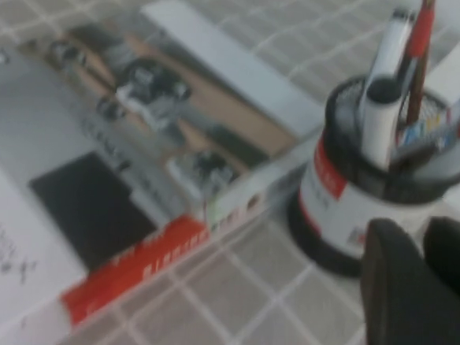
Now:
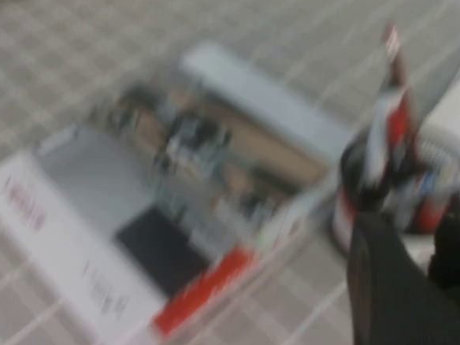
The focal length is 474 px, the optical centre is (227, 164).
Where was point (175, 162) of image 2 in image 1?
[125, 108]
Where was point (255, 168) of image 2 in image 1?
[216, 129]
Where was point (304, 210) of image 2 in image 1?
[268, 182]
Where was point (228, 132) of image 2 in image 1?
[190, 87]
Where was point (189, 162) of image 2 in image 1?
[142, 110]
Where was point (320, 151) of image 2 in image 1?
[290, 123]
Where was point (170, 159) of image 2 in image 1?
[120, 104]
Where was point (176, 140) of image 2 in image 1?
[127, 86]
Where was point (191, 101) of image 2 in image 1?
[150, 49]
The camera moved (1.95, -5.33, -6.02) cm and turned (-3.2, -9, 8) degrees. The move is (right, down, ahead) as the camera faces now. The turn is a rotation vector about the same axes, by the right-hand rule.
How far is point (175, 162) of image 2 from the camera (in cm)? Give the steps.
Match in image 1: (125, 108)
Lens distortion: small
Corrected for the turn = (125, 108) rotated by (3.2, 9, -8) degrees = (192, 92)
Shift in y = 92 - 162 = -70 px
Pixels from centre = 92 - 164 = -72 px
Depth = (focal length × move down - pixels from centre × move ahead) / shift = (474 × (-5.33) - (-72) × (-6.02)) / (-70) = (-2526.42 - 433.44) / (-70) = -2959.86 / (-70) = 42.3 cm
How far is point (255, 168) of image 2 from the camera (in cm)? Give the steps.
Match in image 1: (216, 129)
Lens distortion: small
Corrected for the turn = (216, 129) rotated by (3.2, 9, -8) degrees = (284, 99)
Shift in y = 99 - 168 = -69 px
Pixels from centre = 99 - 164 = -65 px
Depth = (focal length × move down - pixels from centre × move ahead) / shift = (474 × (-5.33) - (-65) × (-6.02)) / (-69) = (-2526.42 - 391.3) / (-69) = -2917.72 / (-69) = 42.3 cm
